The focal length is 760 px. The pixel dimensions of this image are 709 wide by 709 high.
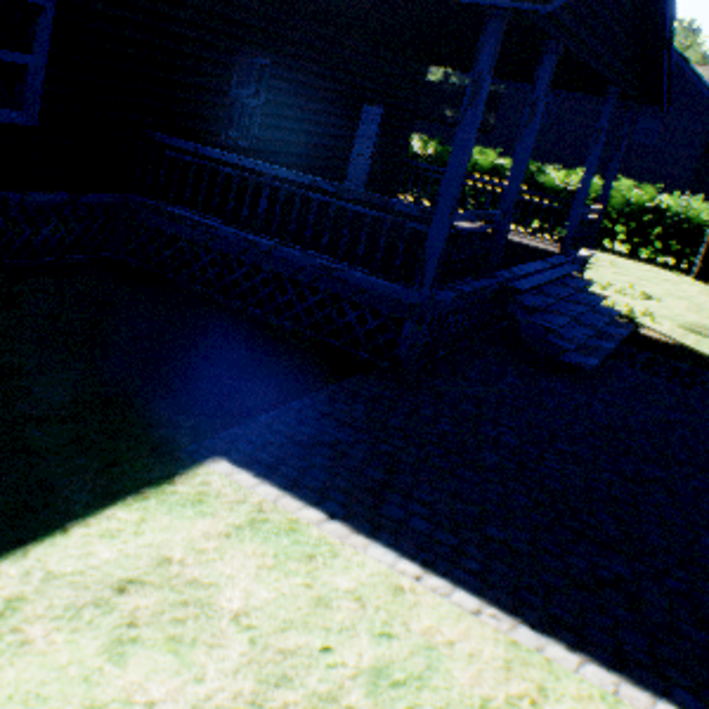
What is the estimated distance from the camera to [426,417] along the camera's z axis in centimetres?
849

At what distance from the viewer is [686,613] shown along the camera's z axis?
20.3 feet

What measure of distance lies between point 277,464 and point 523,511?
2.16m

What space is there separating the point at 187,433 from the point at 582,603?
10.8 feet

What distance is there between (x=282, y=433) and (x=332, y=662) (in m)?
2.81

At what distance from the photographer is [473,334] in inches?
464

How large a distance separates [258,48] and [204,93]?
156 centimetres

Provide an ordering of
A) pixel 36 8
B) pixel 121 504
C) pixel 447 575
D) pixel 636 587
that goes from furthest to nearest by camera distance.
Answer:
pixel 36 8 → pixel 636 587 → pixel 447 575 → pixel 121 504

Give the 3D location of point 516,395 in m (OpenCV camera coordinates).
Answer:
(1.95, 0.43, 9.97)

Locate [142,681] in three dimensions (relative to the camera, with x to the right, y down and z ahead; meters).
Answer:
(-1.11, 1.63, 4.03)

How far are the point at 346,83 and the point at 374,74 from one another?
1253 mm

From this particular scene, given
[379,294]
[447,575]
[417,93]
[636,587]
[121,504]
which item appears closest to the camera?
[121,504]

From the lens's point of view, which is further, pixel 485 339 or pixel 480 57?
pixel 485 339

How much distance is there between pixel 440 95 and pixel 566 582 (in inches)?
1667

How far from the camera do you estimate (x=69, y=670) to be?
13.0ft

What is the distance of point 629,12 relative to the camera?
13.4 meters

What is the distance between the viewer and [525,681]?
4.95 metres

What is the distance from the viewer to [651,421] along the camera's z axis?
10.4 meters

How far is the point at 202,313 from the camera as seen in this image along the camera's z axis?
9.91m

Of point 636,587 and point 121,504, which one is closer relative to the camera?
point 121,504

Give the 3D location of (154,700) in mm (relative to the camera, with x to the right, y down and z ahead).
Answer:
(-1021, 1685, 3950)

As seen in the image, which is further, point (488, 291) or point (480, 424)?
point (488, 291)

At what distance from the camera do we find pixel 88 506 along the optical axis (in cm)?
525
